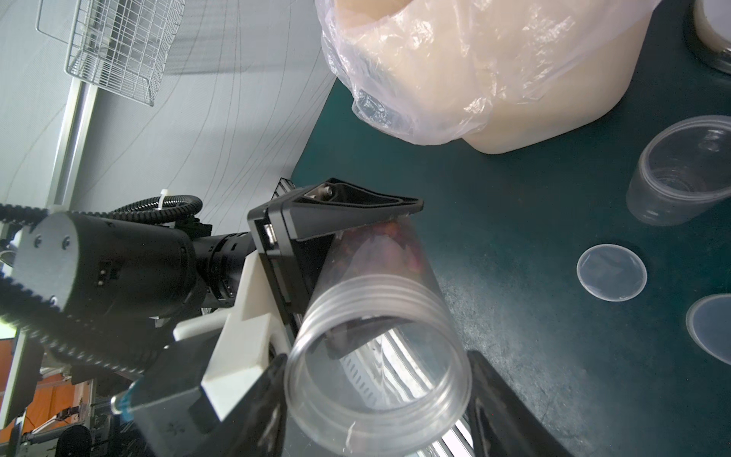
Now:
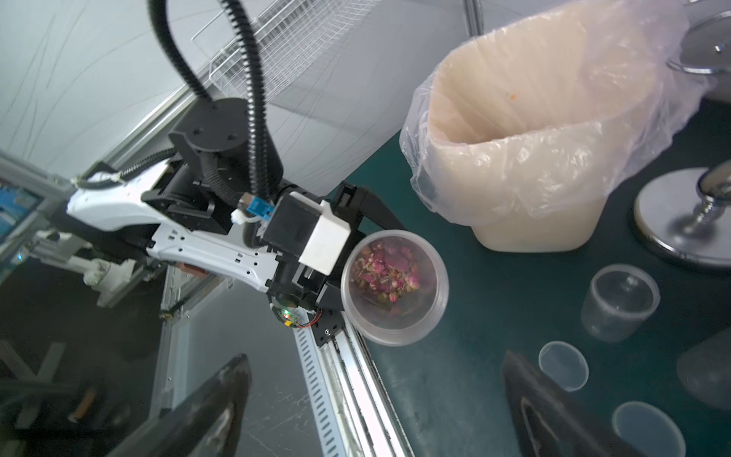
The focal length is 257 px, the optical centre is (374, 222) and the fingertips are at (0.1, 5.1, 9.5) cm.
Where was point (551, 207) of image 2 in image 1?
[557, 70]
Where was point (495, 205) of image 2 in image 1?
[468, 101]
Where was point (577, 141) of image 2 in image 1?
out of view
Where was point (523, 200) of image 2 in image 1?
[507, 76]
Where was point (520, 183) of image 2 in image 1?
[495, 48]
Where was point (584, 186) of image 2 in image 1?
[610, 6]
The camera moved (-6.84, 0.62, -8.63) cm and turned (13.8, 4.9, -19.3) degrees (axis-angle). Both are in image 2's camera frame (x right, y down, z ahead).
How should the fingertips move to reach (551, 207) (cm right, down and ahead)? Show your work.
In image 1: (557, 70)
Lens distortion: small, but non-square pixels can throw off triangulation
Depth ≈ 25.7 cm
Right of the camera ≈ 17.7 cm
Down from the camera ≈ -1.3 cm
From the fingertips = (right, down, depth) - fingertips = (17.7, -1.3, 25.7) - (0.1, 5.1, 9.5) = (17.6, -6.4, 16.2) cm
Would closing now pinch that exact spot? no
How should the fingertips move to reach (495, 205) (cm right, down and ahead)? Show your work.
In image 1: (468, 101)
Lens distortion: small
Corrected for the turn = (468, 101) rotated by (-13.8, -4.9, 19.3) degrees = (460, 201)
Shift in x = 460 - 495 = -35 px
Pixels from centre = 460 - 374 = 86 px
Depth = (focal length · move right - pixels from centre · move ahead) / shift = (257 · (-6.84) - 86 · (-8.63)) / (-35) = (-1757.88 - (-742.18)) / (-35) = -1015.7 / (-35) = 29.0 cm
Right of the camera = (x - centre x) · depth / focal length = (495 - 374) · 29.0 / 257 = 13.7 cm
Down from the camera = (y - centre y) · depth / focal length = (205 - 222) · 29.0 / 257 = -1.9 cm
From the fingertips = (right, down, depth) - fingertips = (13.7, -1.9, 29.0) - (0.1, 5.1, 9.5) = (13.6, -7.0, 19.5) cm
Would closing now pinch that exact spot? no
